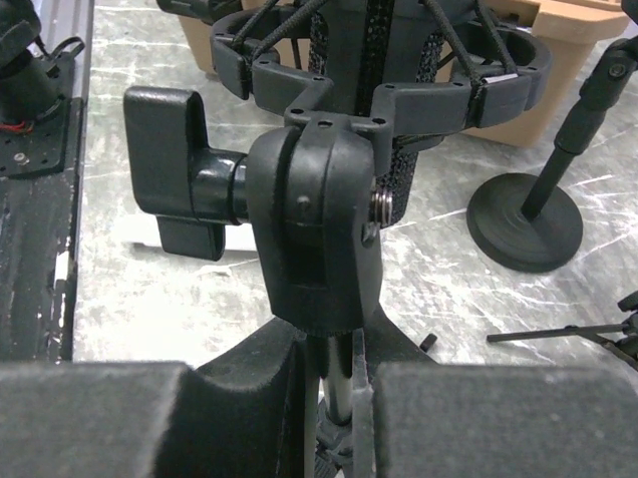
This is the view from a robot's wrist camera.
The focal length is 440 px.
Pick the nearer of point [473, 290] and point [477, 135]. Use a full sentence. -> Looking at point [473, 290] and point [477, 135], the camera sits closer to point [473, 290].
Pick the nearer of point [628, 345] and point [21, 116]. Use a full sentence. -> Looking at point [628, 345] and point [21, 116], the camera sits closer to point [628, 345].
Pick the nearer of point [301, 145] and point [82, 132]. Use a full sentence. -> Looking at point [301, 145] and point [82, 132], the camera sits closer to point [301, 145].
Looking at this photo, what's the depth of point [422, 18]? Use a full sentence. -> Point [422, 18] appears at a camera distance of 3.9 inches.
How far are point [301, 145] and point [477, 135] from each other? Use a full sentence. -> The estimated distance from point [477, 135] to point [301, 145] is 17.6 inches.
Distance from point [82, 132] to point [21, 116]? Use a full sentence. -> The actual distance between point [21, 116] and point [82, 132] is close to 2.3 inches.
